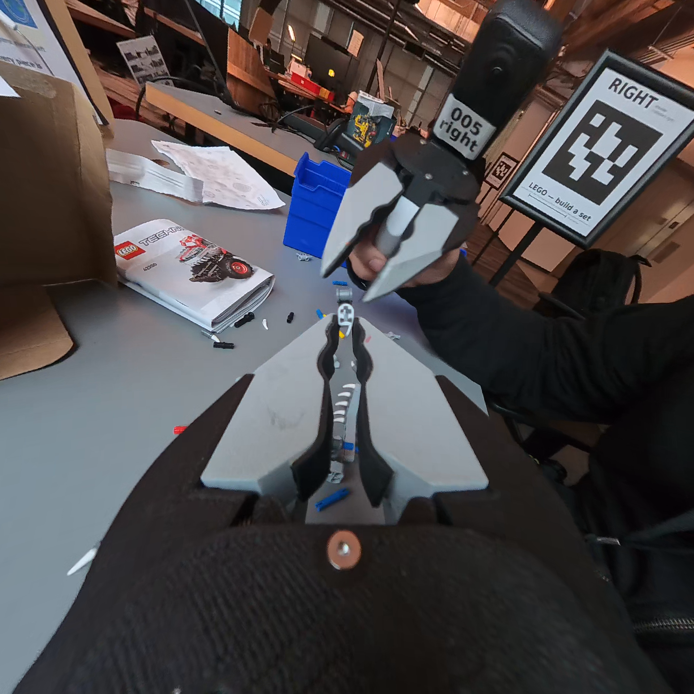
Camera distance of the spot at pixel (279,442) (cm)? It's 7.3 cm away.
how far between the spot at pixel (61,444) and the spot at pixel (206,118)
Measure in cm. 69.0 cm or so.
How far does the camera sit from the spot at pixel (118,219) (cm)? Estimated at 32.9 cm.
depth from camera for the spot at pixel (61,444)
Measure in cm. Depth: 15.9 cm.
